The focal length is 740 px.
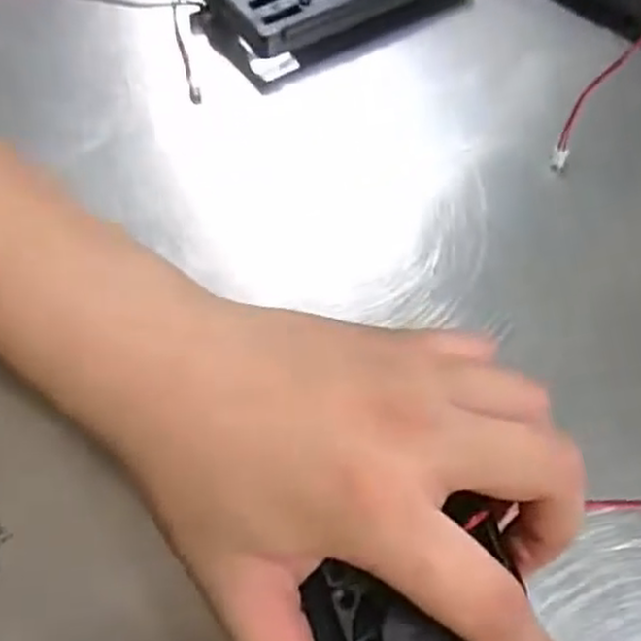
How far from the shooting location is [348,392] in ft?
0.725

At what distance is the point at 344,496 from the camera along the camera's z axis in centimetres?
20.7

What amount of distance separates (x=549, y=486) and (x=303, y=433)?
0.240 feet

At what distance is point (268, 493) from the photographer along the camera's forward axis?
0.209m

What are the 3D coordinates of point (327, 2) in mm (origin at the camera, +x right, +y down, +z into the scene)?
(4, -163, 371)

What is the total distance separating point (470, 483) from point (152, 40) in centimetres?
32.8

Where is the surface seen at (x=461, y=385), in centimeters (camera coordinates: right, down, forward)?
(4.5, 2.0, 23.6)

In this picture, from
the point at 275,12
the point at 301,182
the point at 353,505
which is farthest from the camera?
the point at 301,182

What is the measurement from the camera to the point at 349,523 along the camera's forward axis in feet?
0.678

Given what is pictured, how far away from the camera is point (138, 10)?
1.318 feet

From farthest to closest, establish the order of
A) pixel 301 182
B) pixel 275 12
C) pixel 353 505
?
pixel 301 182 → pixel 275 12 → pixel 353 505

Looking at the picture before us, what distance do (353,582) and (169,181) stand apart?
380mm

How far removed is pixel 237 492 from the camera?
0.211 m

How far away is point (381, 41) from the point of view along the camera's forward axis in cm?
39.6

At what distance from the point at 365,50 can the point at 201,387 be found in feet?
0.835

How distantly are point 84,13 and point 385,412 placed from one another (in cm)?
31.5

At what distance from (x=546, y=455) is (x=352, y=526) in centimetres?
6.0

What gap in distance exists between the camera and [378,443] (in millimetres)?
216

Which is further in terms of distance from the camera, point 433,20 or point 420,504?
point 433,20

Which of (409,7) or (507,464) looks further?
(409,7)

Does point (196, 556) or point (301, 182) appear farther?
point (301, 182)

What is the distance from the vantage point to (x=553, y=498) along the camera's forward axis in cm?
21.8

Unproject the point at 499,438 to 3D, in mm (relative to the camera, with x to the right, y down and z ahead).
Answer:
(52, 34, 218)
